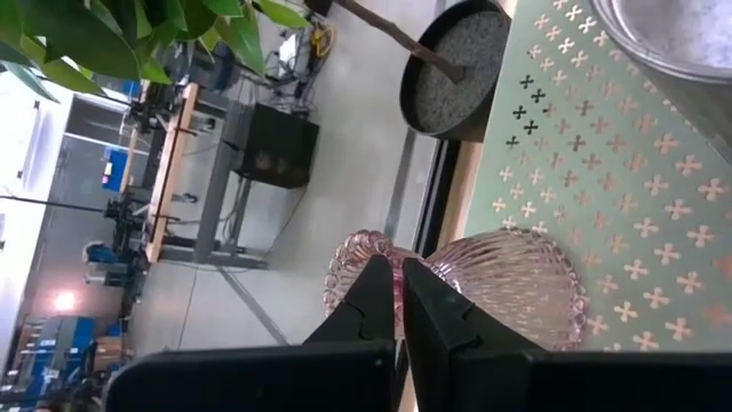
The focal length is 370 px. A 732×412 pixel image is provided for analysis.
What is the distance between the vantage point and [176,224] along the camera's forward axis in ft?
8.536

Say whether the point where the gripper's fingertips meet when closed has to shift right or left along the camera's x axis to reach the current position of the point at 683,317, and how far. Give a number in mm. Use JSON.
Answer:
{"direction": "right", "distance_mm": 107}

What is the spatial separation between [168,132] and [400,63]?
65.29 inches

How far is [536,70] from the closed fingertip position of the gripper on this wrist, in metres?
0.146

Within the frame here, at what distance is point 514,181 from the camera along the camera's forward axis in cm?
19.2

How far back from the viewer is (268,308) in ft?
7.940

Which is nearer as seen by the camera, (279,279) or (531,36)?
(531,36)

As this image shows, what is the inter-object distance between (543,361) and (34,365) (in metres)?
5.543

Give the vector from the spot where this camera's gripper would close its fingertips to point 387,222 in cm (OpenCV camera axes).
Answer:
(7.4, 4.1, 163.1)

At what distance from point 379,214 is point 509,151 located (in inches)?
63.14

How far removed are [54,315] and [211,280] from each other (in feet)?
7.519

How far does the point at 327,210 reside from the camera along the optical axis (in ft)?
7.127

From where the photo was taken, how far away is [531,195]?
18.4cm

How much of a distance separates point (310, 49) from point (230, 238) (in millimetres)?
1504

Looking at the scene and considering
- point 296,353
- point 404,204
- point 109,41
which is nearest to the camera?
point 296,353

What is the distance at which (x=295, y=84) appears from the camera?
273.8 cm

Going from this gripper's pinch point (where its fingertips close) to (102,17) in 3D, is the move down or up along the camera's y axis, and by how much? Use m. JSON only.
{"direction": "up", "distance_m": 0.099}

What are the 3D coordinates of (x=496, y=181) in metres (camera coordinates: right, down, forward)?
(0.069, -0.015, 0.199)

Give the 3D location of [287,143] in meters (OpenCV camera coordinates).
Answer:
(-0.531, -0.431, 2.412)

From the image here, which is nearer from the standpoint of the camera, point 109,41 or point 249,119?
point 109,41

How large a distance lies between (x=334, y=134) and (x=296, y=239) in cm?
70.7

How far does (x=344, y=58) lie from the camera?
2440mm

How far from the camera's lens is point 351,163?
82.47 inches

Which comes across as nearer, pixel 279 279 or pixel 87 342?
pixel 279 279

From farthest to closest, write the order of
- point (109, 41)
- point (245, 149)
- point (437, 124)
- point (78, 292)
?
point (78, 292) → point (245, 149) → point (437, 124) → point (109, 41)

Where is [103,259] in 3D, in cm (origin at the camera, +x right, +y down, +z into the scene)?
(-313.8, 58.3, 433.0)

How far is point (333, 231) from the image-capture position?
2.067 m
